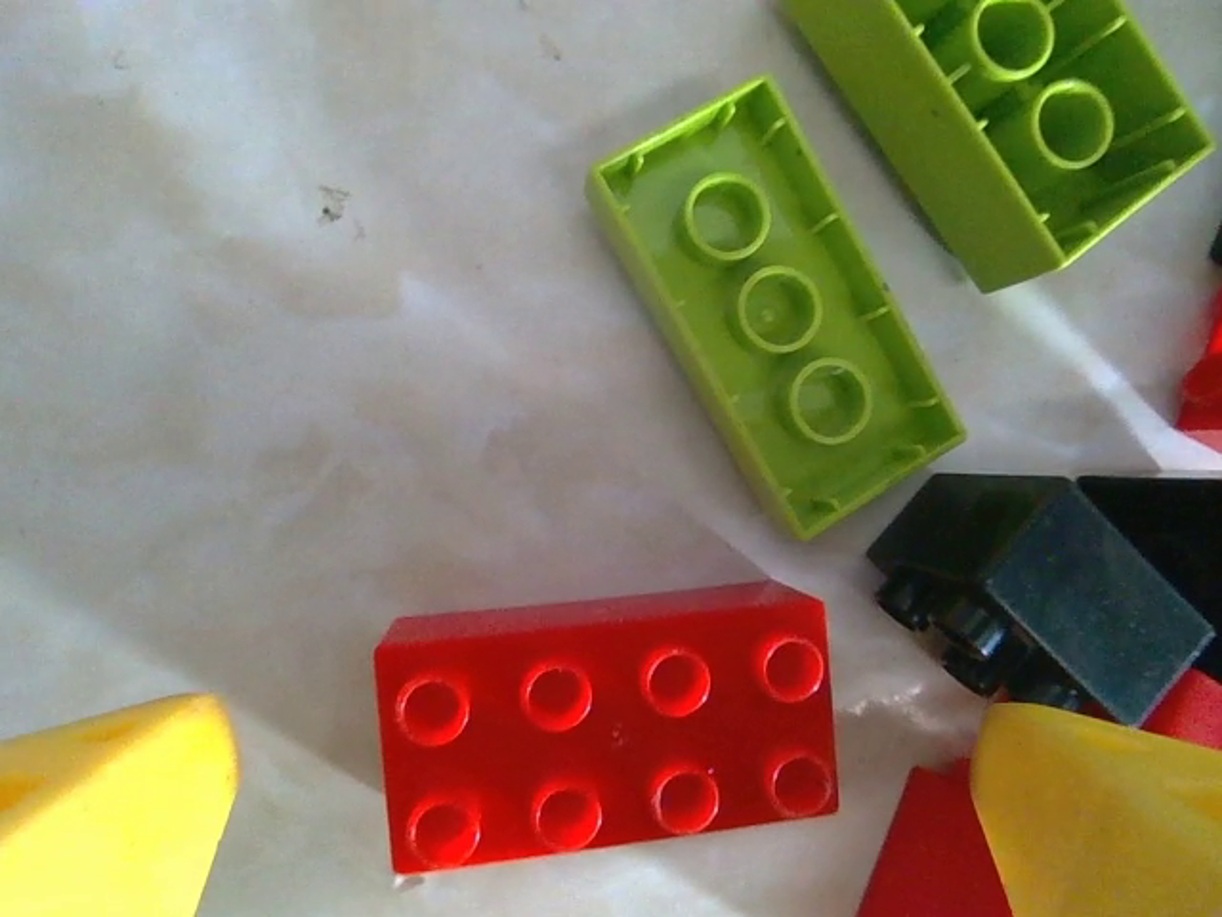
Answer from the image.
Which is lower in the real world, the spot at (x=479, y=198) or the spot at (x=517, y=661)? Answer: The spot at (x=479, y=198).
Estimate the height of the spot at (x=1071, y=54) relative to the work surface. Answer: 18 millimeters.
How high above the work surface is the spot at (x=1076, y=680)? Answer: 31 millimeters.
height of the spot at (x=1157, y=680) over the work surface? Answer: 32 millimeters.
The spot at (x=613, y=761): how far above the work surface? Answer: 22 millimeters.
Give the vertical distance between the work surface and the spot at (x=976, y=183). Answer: 18 millimeters.
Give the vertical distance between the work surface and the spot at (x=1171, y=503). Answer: 19 millimeters.
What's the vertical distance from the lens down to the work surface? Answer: 121 millimeters.
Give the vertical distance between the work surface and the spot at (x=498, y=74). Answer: 0 millimeters.
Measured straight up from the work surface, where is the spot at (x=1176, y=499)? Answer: 19 millimeters.
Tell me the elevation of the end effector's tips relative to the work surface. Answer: 28 millimeters.
